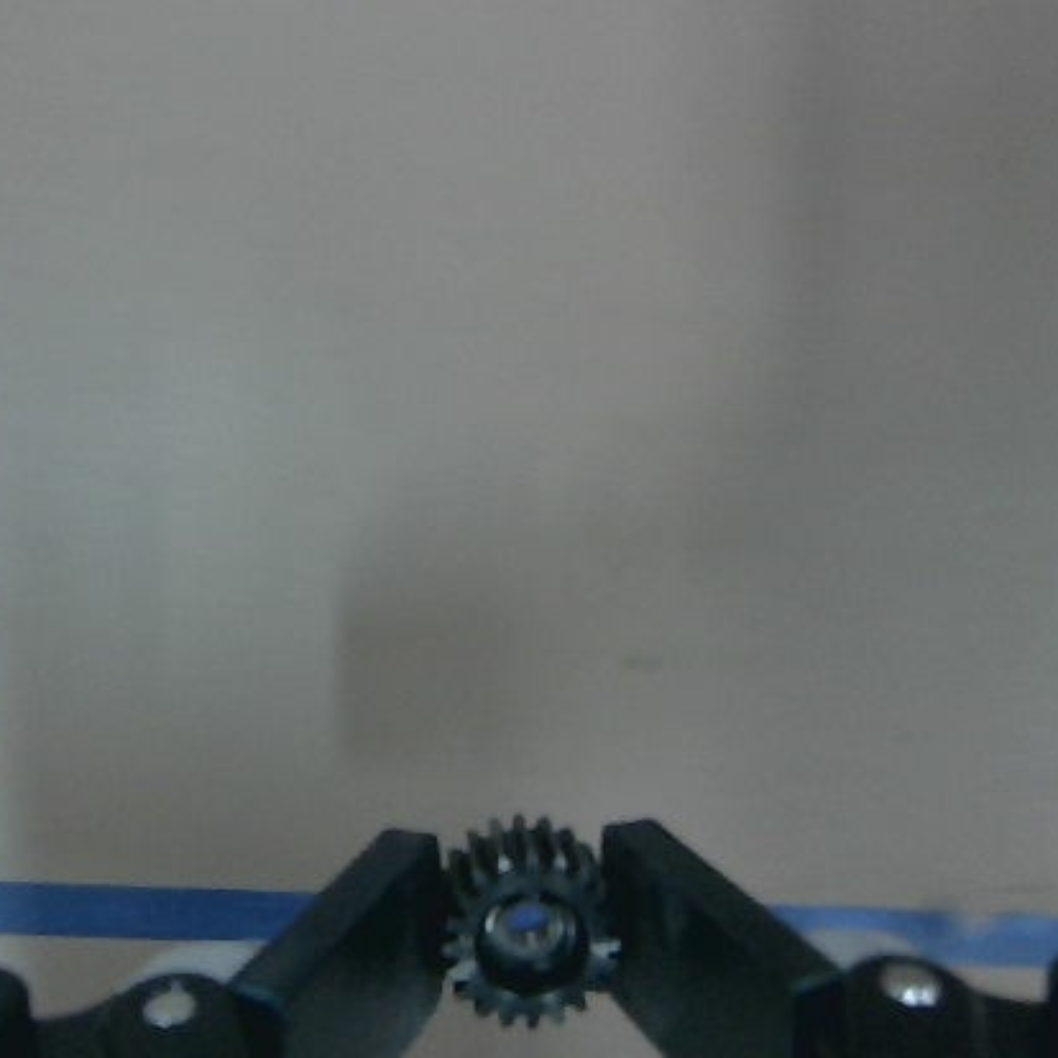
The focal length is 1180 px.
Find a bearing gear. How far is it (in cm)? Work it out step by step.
Position in the image: (532, 944)
Opposite edges: (452, 936), (602, 906)
Apparent size = sqrt((602 - 452)^2 + (936 - 906)^2) = 153 px
True size: about 1.7 cm
Distance = focal length * true size / apparent size = 1180 * 1.7 / 153 = 13.1 cm
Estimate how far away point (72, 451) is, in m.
0.208
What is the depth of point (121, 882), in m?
0.215
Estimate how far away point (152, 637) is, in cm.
21.1
